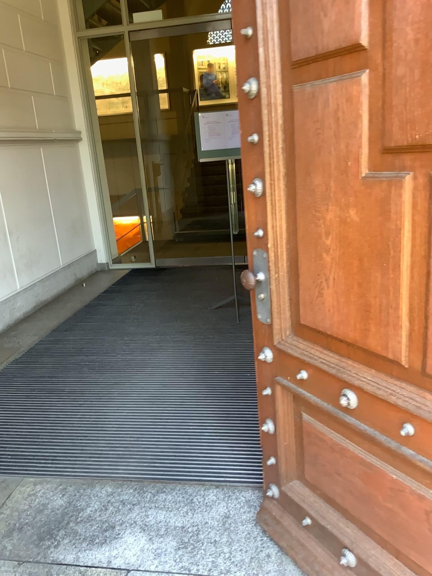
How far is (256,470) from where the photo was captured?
7.47ft

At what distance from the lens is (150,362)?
140 inches

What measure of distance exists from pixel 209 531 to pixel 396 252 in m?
1.41

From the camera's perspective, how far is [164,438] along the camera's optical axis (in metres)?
2.59

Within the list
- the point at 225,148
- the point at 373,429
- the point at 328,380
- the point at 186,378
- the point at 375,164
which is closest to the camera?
the point at 375,164

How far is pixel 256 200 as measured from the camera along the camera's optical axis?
1603mm

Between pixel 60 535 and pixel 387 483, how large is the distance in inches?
54.1

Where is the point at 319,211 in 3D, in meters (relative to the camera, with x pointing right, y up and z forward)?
(0.30, 0.20, 1.36)

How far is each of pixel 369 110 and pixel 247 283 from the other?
75 centimetres

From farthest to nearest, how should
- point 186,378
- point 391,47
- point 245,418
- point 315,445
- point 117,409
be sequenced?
point 186,378, point 117,409, point 245,418, point 315,445, point 391,47

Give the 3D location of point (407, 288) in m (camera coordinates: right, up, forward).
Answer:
(0.47, -0.02, 1.16)

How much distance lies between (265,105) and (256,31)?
0.70 ft

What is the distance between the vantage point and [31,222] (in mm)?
4914

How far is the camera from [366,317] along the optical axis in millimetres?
1296

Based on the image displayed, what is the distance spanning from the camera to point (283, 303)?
1616mm

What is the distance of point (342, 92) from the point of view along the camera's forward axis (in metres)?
1.20

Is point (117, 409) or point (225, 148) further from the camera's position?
point (225, 148)

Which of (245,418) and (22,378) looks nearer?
(245,418)

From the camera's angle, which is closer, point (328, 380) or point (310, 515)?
point (328, 380)

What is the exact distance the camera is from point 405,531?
134 centimetres

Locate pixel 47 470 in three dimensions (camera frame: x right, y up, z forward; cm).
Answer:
(-84, -95, 240)

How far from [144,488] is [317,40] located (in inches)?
77.4

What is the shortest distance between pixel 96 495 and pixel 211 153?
293cm
